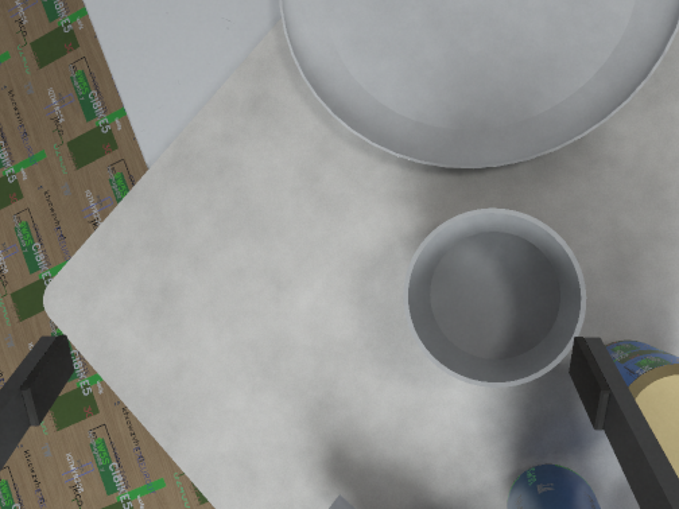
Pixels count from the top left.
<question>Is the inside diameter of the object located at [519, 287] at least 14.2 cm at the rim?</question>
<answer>no</answer>
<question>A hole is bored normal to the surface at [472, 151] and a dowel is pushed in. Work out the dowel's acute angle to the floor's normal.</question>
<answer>about 21°</answer>
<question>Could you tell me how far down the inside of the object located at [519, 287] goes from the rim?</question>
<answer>about 7.0 cm</answer>
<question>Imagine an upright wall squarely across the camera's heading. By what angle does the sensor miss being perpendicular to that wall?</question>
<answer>about 14°</answer>
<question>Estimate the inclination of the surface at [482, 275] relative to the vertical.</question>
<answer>about 90°</answer>
